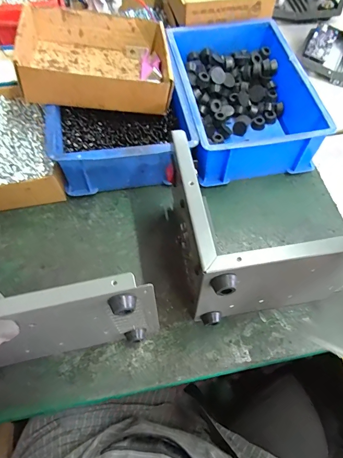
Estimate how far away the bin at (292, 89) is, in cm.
52.9
